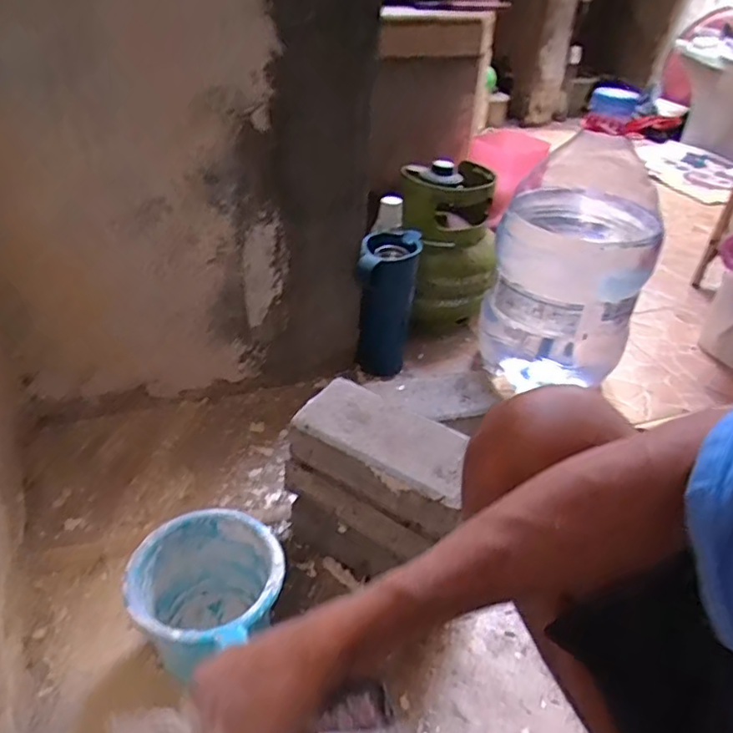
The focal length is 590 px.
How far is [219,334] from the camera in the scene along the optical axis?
894mm

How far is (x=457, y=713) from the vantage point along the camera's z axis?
0.601m

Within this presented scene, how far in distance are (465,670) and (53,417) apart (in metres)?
0.670

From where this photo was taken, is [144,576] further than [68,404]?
No

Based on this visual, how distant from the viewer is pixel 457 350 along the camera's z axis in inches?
44.28

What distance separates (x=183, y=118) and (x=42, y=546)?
1.765 ft

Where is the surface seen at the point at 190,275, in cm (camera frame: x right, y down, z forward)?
(-24.4, -12.6, 82.2)

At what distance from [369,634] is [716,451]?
0.203 meters

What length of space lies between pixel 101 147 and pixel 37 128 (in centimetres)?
6.4

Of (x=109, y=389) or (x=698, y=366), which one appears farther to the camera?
(x=698, y=366)

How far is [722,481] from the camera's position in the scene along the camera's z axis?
0.915 feet

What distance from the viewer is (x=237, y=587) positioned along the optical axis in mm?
670

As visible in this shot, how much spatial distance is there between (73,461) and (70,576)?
0.174m

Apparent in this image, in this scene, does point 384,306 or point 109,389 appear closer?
point 109,389

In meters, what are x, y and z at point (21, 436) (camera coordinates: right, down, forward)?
(-0.464, 0.094, 0.796)

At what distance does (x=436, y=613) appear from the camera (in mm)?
335

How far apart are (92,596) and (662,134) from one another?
7.486 feet

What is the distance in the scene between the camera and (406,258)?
91.7cm

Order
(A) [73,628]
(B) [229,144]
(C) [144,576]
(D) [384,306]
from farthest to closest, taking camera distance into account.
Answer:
(D) [384,306] → (B) [229,144] → (A) [73,628] → (C) [144,576]

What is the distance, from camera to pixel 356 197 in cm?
86.7

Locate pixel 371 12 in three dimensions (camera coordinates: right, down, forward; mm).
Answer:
(7, -460, 772)

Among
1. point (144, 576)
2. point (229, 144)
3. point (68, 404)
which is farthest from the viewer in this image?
point (68, 404)

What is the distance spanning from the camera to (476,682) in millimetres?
627
